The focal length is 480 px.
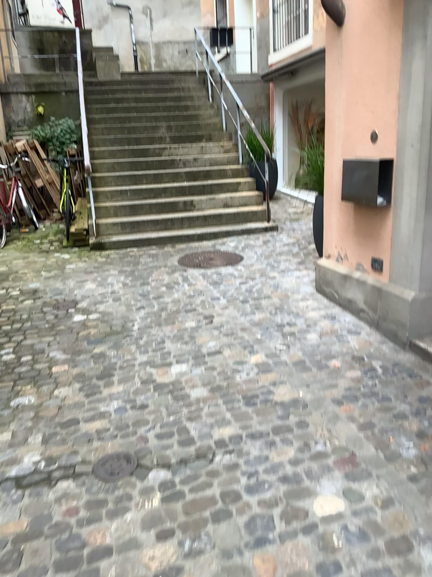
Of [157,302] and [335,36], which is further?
[157,302]

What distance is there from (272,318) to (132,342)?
1041mm

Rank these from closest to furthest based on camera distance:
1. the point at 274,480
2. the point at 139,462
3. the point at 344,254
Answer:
1. the point at 274,480
2. the point at 139,462
3. the point at 344,254

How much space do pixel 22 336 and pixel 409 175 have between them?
282 centimetres

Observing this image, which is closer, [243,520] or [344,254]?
[243,520]

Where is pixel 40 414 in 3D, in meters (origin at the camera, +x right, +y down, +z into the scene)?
(-0.93, 0.70, 2.55)

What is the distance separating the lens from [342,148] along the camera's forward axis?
3381 millimetres

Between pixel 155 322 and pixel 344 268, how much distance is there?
147cm

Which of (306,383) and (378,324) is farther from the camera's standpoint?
(378,324)

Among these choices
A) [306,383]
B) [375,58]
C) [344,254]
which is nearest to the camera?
[306,383]

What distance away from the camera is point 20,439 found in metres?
2.36

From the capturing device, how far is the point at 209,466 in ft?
6.89

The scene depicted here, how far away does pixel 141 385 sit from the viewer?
2.76 meters

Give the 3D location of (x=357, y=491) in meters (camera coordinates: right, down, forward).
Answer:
(0.57, 0.84, 1.93)

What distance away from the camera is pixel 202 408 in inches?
99.0

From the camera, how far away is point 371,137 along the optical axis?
121 inches

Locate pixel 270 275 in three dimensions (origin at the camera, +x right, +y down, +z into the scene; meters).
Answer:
(0.52, -0.07, 4.53)

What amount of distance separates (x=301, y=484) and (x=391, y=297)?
1.51 metres

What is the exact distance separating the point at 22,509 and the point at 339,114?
3029 mm

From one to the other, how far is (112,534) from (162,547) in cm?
21

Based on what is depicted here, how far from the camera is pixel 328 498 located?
1.90 m

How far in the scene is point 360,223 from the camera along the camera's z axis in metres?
3.35

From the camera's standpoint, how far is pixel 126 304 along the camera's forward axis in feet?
13.1
